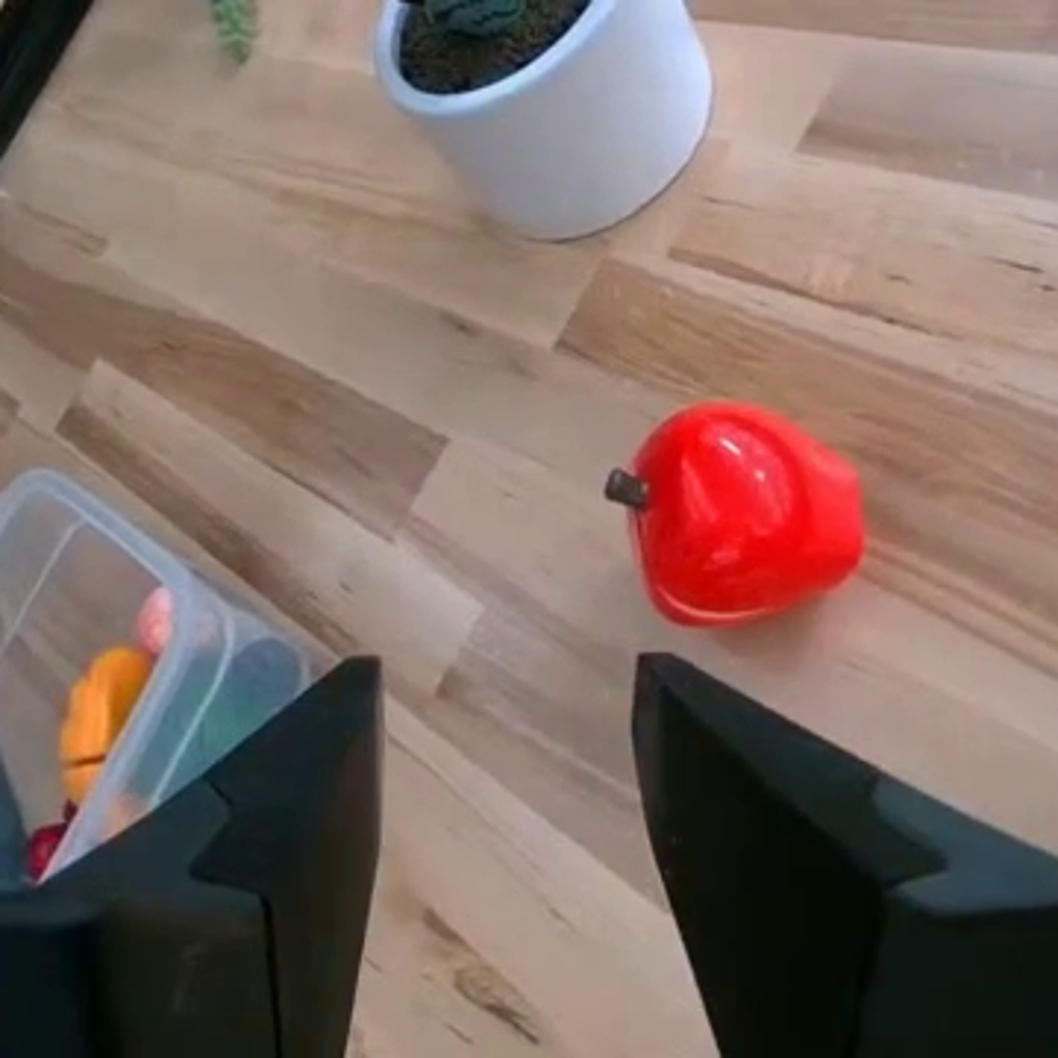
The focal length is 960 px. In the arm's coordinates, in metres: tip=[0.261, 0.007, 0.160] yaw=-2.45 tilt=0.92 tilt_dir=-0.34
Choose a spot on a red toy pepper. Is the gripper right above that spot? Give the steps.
Red toy pepper: pixel (742, 495)
Where the gripper would land: (856, 820)
Error right in the image ≈ -0.004 m
Error up in the image ≈ 0.072 m
Image right, in the arm's axes = (cos(yaw), sin(yaw)) = (cos(-2.45), sin(-2.45)) = (-0.770, -0.638)
Image up, in the arm's axes = (-sin(yaw), cos(yaw)) = (0.638, -0.770)
Move = error right × image right + error up × image up = -0.004 × (-0.770, -0.638) + 0.072 × (0.638, -0.770) = (0.049, -0.053) m
New position = tip + move = (0.261, 0.007) + (0.049, -0.053) = (0.310, -0.046) m
Distance to move = √(0.049² + (-0.053)²) = 0.072 m
Lined up (within 0.02 m)? 0.072 ≥ 0.02, so no
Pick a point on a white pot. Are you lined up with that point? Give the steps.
White pot: pixel (571, 136)
Where the gripper would land: (856, 820)
Error right in the image ≈ -0.040 m
Error up in the image ≈ 0.206 m
Image right, in the arm's axes = (cos(yaw), sin(yaw)) = (cos(-2.45), sin(-2.45)) = (-0.770, -0.638)
Image up, in the arm's axes = (-sin(yaw), cos(yaw)) = (0.638, -0.770)
Move = error right × image right + error up × image up = -0.040 × (-0.770, -0.638) + 0.206 × (0.638, -0.770) = (0.162, -0.133) m
New position = tip + move = (0.261, 0.007) + (0.162, -0.133) = (0.423, -0.126) m
Distance to move = √(0.162² + (-0.133)²) = 0.210 m
Lined up (within 0.02 m)? 0.210 ≥ 0.02, so no
